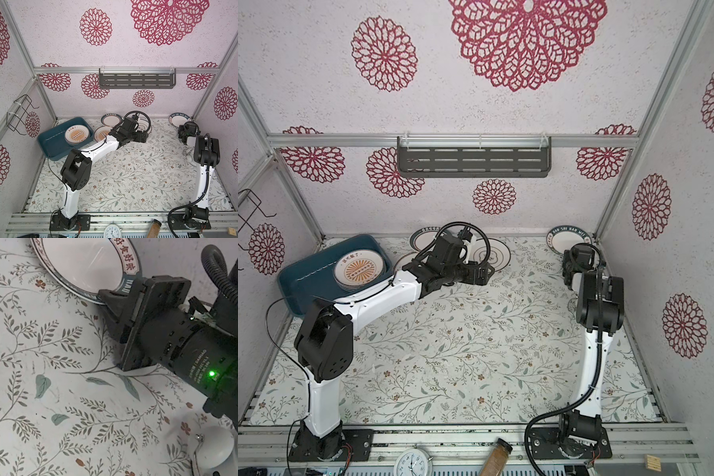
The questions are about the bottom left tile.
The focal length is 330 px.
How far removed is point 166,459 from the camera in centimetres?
41.6

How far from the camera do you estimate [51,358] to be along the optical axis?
0.38 metres

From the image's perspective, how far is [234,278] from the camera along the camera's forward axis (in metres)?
0.35

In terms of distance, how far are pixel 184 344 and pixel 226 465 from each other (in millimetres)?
140

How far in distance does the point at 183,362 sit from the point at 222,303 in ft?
0.20

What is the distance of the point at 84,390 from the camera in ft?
1.28

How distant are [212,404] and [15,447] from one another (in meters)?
0.19

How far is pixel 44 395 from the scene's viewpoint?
13.77 inches

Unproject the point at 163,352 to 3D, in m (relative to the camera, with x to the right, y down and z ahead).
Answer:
(0.042, -0.001, 0.394)

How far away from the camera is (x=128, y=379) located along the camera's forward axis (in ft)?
1.47

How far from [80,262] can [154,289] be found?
0.16 m

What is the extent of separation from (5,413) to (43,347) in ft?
0.33

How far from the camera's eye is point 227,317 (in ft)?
1.14

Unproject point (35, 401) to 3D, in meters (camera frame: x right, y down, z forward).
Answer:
(-0.088, 0.042, 0.338)

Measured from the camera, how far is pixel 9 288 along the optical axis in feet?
1.31

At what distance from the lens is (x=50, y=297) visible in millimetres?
437

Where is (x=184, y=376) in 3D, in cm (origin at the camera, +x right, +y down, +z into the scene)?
(6.1, 2.1, 37.9)
